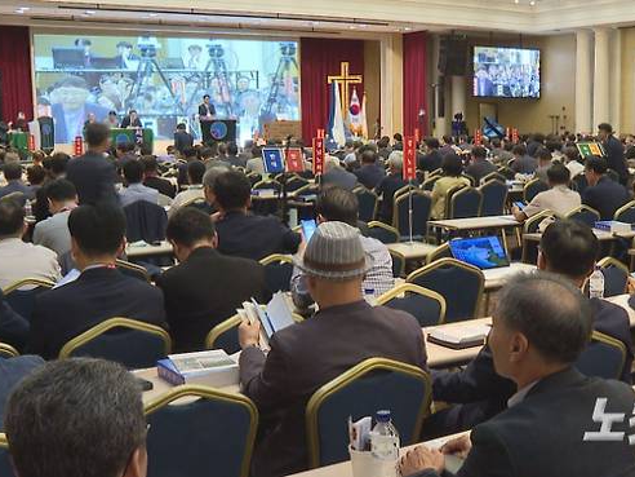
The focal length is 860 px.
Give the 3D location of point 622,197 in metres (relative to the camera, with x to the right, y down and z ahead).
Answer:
(2.87, -0.39, 8.03)

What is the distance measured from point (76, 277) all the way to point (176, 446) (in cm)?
149

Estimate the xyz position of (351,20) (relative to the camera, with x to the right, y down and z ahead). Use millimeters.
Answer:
(790, -5033, 19907)

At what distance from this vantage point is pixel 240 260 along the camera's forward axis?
411 centimetres

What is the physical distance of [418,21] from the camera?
20248 mm

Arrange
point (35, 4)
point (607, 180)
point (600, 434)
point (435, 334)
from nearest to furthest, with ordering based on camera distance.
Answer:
point (600, 434) < point (435, 334) < point (607, 180) < point (35, 4)

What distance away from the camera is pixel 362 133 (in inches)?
856

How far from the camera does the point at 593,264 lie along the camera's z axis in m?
3.25

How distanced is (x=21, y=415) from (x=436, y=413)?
224 centimetres

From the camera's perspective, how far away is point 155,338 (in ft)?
11.3

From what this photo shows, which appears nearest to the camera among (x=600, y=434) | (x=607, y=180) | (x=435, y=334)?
(x=600, y=434)

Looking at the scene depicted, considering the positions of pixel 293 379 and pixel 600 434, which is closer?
pixel 600 434

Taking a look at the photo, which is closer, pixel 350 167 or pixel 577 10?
pixel 350 167

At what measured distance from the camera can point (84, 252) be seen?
12.6 feet

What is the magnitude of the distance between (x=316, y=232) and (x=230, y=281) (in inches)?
48.4

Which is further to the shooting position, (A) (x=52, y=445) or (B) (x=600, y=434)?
(B) (x=600, y=434)

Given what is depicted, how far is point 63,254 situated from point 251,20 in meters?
15.3

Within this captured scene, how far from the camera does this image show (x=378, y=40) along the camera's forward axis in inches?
960

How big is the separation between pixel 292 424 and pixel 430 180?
27.0 ft

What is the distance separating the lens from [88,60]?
2016cm

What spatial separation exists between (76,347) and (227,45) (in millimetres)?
19399

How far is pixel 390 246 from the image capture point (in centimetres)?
645

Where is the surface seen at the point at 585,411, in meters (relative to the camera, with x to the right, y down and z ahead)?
(0.61, 0.39, 1.93)
